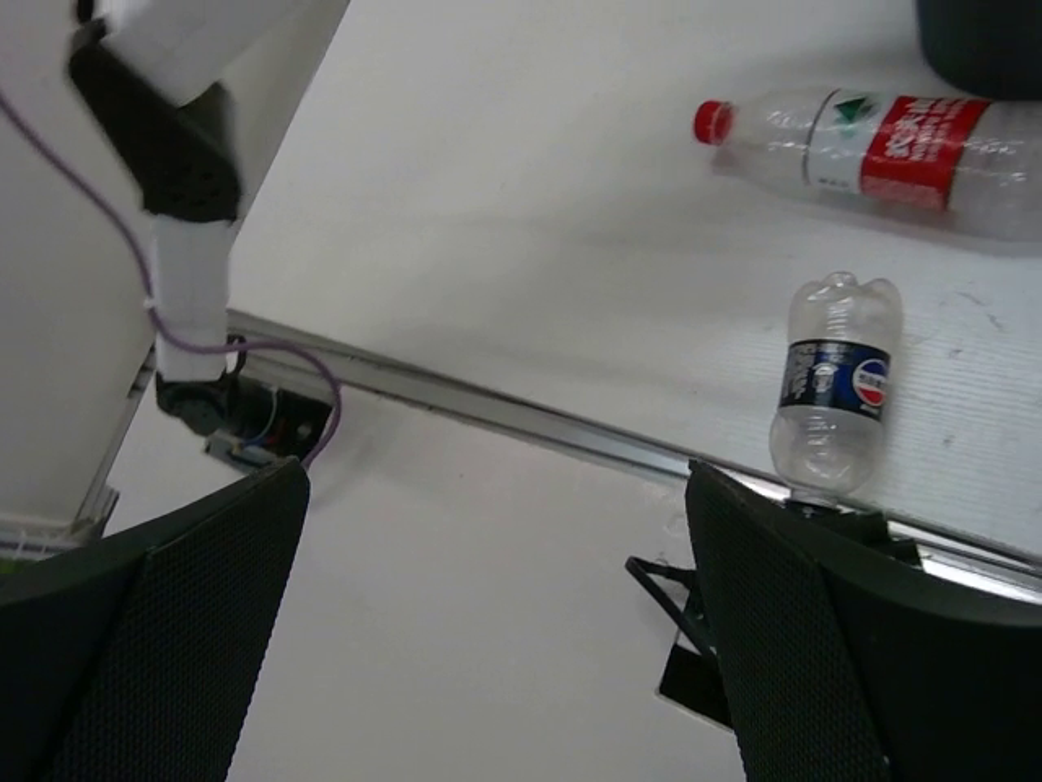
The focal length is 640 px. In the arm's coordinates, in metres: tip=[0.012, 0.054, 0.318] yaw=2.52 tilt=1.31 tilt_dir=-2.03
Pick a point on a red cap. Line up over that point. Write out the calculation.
Red cap: pixel (713, 114)
Where the gripper would land: (775, 585)
Gap right in the picture ≈ 0.010 m (as if seen from straight overhead; perspective puts the point's pixel left of the landing spot)
Gap up in the picture ≈ 0.339 m
Picture right, in the arm's axes = (cos(yaw), sin(yaw)) = (cos(2.52), sin(2.52)) = (-0.813, 0.582)
Picture up, in the arm's axes = (-sin(yaw), cos(yaw)) = (-0.582, -0.813)
Move = gap right * picture right + gap up * picture up = 0.010 * (-0.813, 0.582) + 0.339 * (-0.582, -0.813) = (-0.205, -0.270) m
Goal = tip + move = (0.012, 0.054) + (-0.205, -0.270) = (-0.193, -0.216) m
Distance to move = sqrt((-0.205)^2 + (-0.270)^2) = 0.339 m
Lined up already (within 0.02 m)? 0.339 >= 0.02, so no
